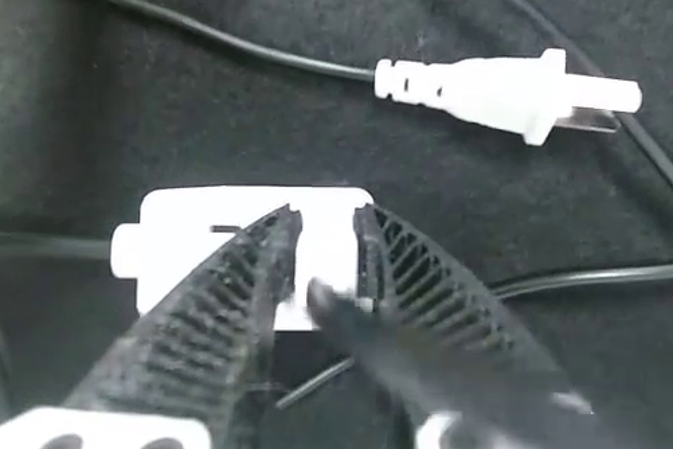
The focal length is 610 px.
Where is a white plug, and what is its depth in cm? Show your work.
Position in the image: (524, 96)
Opposite edges: (421, 104), (640, 90)
Apparent size = √((640 − 421)² + (104 − 90)²) = 219 px
Real size ≈ 4.4 cm
Distance from the camera = focal length × real size ÷ apparent size = 610 × 4.4 ÷ 219 = 12.3 cm
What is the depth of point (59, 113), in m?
0.143
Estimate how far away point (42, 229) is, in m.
0.147
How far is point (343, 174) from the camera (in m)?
0.141
